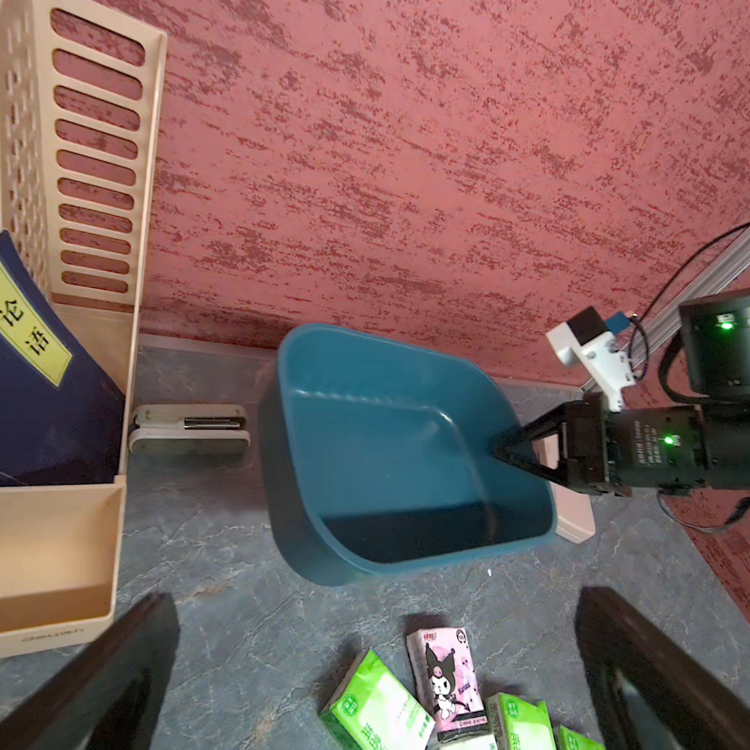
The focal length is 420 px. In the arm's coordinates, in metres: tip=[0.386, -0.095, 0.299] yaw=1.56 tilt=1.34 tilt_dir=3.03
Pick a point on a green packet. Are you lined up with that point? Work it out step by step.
Green packet: at (372, 714)
Going straight down, the gripper lands: below the image
Error right in the image ~ 0.118 m
Error up in the image ~ 0.041 m
Image right, in the arm's axes = (cos(yaw), sin(yaw)) = (cos(1.56), sin(1.56)) = (0.011, 1.000)
Image up, in the arm's axes = (-sin(yaw), cos(yaw)) = (-1.000, 0.011)
Move = error right * image right + error up * image up = 0.118 * (0.011, 1.000) + 0.041 * (-1.000, 0.011) = (-0.040, 0.118) m
Target = tip + move = (0.386, -0.095) + (-0.040, 0.118) = (0.346, 0.023) m
Length of the move = sqrt((-0.040)**2 + 0.118**2) = 0.125 m
Lined up (within 0.02 m)? 0.125 >= 0.02, so no
